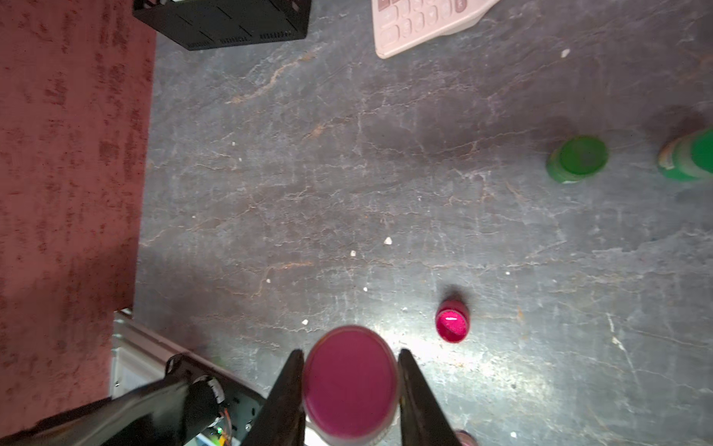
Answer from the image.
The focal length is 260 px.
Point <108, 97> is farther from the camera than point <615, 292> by 25.4 cm.
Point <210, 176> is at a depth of 43.2 cm.
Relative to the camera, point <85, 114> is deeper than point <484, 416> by 18.9 cm.
